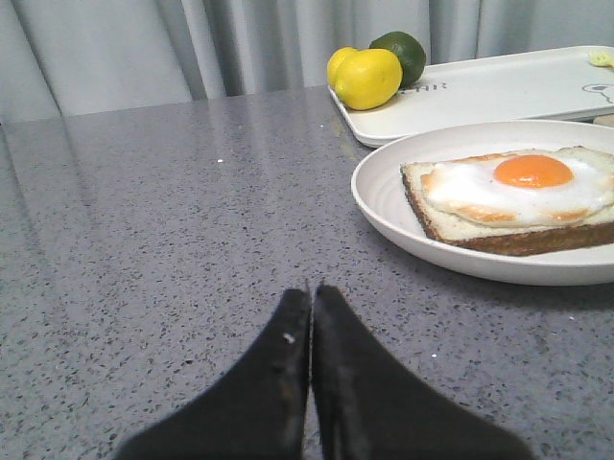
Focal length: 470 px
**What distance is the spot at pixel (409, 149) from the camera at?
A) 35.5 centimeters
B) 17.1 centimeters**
A

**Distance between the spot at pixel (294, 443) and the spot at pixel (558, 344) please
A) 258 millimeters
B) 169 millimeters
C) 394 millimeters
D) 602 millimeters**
B

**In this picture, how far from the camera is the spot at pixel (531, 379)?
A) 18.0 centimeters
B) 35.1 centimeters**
A

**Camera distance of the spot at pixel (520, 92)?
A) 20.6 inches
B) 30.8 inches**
A

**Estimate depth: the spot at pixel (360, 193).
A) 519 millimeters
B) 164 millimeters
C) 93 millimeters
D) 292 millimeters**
D

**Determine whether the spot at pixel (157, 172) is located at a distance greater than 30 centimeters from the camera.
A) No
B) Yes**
B

